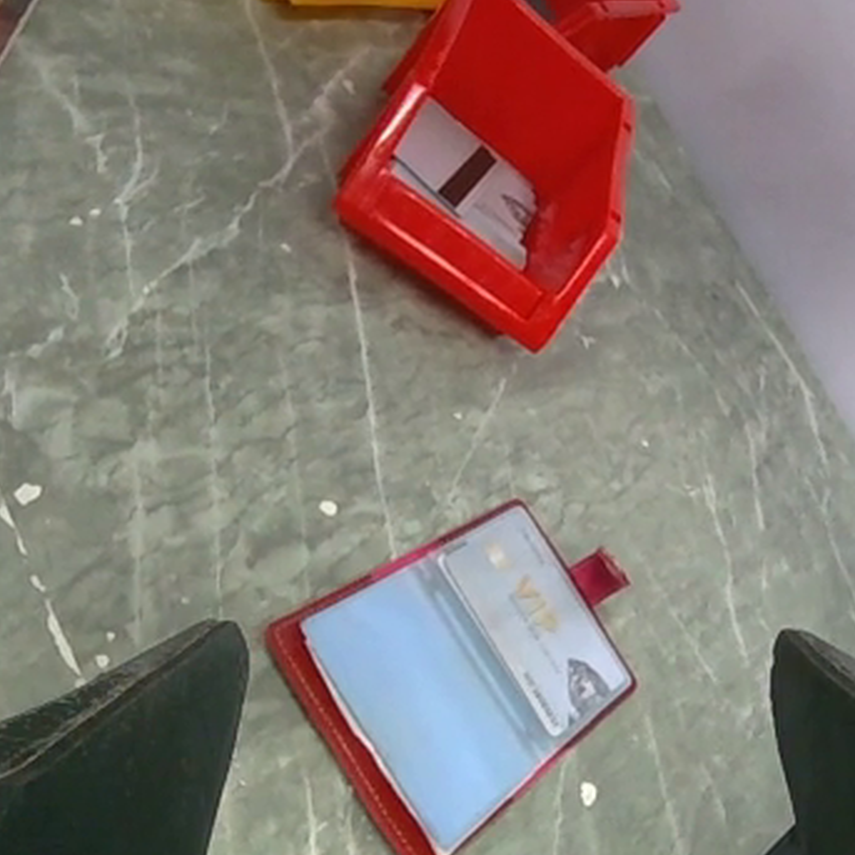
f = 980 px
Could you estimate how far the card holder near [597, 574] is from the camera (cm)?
Looks like 45.4 centimetres.
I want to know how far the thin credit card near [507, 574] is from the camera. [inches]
16.2 inches or so.
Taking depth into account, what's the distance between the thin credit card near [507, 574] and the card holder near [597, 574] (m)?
approx 0.059 metres
